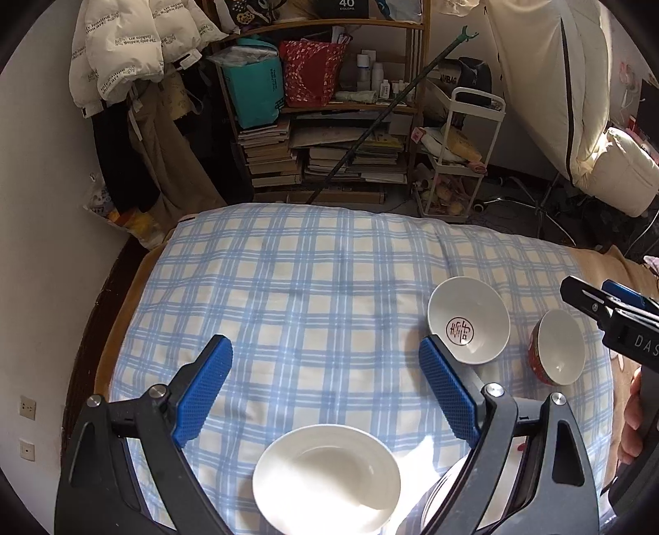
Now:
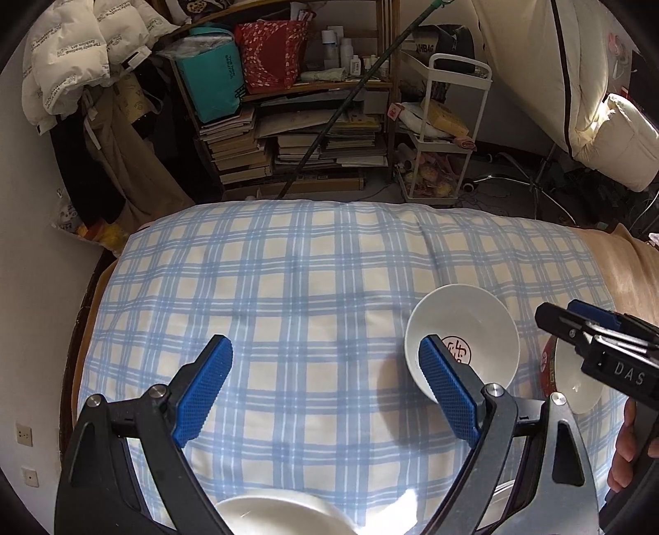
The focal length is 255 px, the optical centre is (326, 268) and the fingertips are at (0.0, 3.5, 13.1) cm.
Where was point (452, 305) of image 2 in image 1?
[461, 293]
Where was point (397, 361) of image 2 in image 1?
[419, 331]
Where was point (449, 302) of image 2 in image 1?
[459, 290]
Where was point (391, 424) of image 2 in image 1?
[415, 378]
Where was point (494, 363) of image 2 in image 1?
[491, 339]
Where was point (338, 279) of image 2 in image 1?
[375, 270]
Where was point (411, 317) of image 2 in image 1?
[430, 300]
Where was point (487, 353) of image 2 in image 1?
[486, 331]
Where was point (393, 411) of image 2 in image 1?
[416, 368]
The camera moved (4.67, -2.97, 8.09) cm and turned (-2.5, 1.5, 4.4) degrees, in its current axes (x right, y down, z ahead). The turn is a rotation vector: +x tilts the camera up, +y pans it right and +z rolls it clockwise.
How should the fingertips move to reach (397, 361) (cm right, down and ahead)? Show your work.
Match in image 1: (419, 331)
Lens distortion: small
With the camera's turn undone = (419, 331) rotated by (2.5, -1.5, -4.4) degrees = (415, 312)
Shift in y = 312 − 361 = -49 px
Pixels from centre = 312 − 268 = 44 px
Depth = (focal length × move down − pixels from centre × move ahead) / shift = (255 × (-2.97) − 44 × 8.09) / (-49) = (-757.35 − 355.96) / (-49) = -1113.31 / (-49) = 22.7 cm
Right of the camera ≈ 6.9 cm
Down from the camera ≈ 9.0 cm
Offset = (right, down, depth) − fingertips = (6.9, 9.0, 22.7) − (0.0, 3.5, 13.1) = (6.9, 5.5, 9.6) cm
Between the fingers? no
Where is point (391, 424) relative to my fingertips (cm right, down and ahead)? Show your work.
Match in image 1: (415, 378)
Lens distortion: too large to triangulate
Depth ≈ 18.9 cm
Right of the camera ≈ 5.8 cm
Down from the camera ≈ 13.9 cm
Offset = (right, down, depth) − fingertips = (5.8, 13.9, 18.9) − (0.0, 3.5, 13.1) = (5.8, 10.4, 5.8) cm
Between the fingers? no
